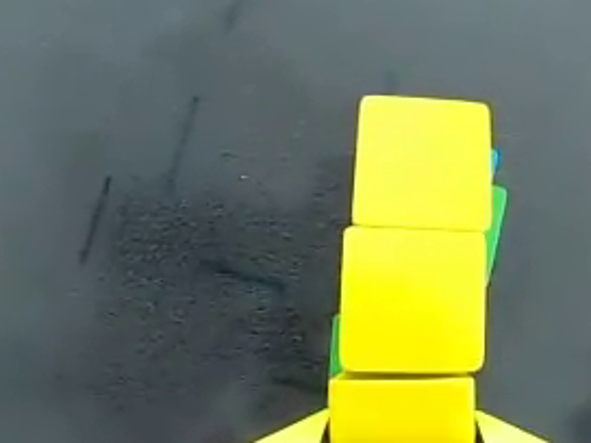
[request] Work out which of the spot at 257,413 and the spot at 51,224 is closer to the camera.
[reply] The spot at 257,413.
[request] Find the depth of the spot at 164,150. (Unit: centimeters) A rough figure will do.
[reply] 20 cm.
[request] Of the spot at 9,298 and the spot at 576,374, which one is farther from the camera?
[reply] The spot at 9,298.
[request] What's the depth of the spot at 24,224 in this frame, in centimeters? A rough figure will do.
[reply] 21 cm.
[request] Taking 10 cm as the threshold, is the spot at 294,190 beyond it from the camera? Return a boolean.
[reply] True
